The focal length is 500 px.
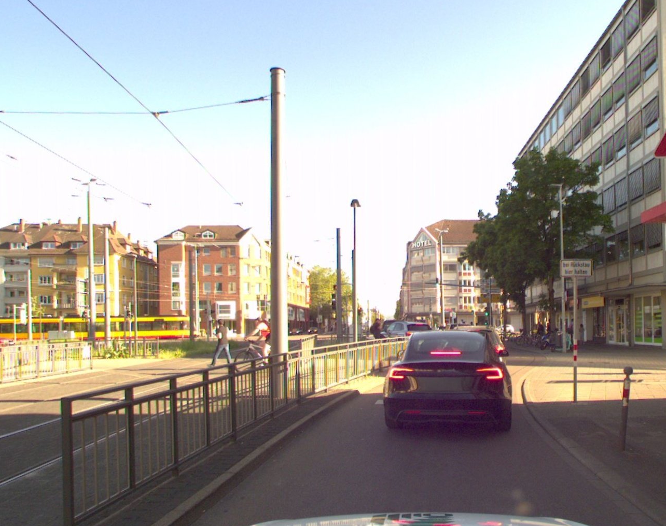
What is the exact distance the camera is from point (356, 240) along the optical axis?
13.3 m

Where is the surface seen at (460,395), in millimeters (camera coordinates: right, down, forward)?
(1699, 1715, 6287)

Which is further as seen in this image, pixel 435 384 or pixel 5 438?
pixel 5 438

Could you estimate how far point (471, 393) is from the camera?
6227mm

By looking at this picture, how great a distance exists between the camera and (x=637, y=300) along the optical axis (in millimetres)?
26502

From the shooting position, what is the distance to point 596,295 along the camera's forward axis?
28585 millimetres

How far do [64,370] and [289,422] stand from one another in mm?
12104

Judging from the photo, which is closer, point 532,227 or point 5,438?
point 5,438

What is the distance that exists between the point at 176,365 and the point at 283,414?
13.2 m

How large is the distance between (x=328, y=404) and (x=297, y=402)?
623 millimetres

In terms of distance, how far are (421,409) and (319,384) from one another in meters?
3.87

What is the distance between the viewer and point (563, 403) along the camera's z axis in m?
8.42

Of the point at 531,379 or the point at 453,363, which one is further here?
the point at 531,379

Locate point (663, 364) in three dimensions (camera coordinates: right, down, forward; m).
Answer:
(11.79, 3.51, 16.15)

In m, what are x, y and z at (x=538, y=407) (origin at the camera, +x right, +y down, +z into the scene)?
(3.69, 2.53, 8.35)

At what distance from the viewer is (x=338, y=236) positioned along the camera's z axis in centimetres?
2682

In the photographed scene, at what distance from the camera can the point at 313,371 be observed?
31.7 feet

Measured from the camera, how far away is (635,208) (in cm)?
2693

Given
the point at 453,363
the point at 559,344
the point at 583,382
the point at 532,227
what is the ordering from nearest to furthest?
the point at 453,363 < the point at 583,382 < the point at 559,344 < the point at 532,227

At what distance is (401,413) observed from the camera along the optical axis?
6.59 meters

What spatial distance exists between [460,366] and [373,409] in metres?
2.88

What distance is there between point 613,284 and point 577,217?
6845 mm

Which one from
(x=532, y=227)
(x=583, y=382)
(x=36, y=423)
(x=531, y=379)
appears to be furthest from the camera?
(x=532, y=227)
